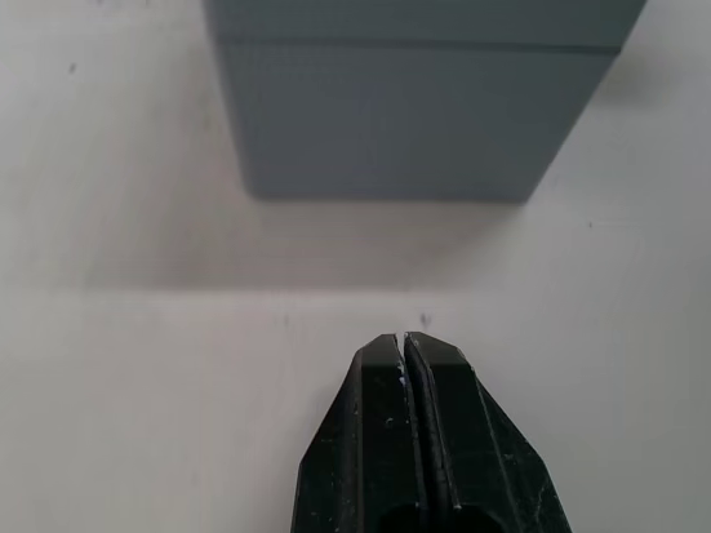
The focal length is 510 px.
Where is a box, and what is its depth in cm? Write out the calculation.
Location: (418, 103)
Opposite edges: (226, 101), (587, 101)
Span in pixels = 587 - 226 = 361 px
Actual span ≈ 6.8 cm
Distance = focal length · actual span / span in pixels = 510 · 6.8 / 361 = 9.6 cm
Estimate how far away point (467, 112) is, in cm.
9.8
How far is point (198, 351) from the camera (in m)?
0.103
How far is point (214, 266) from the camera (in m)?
0.111
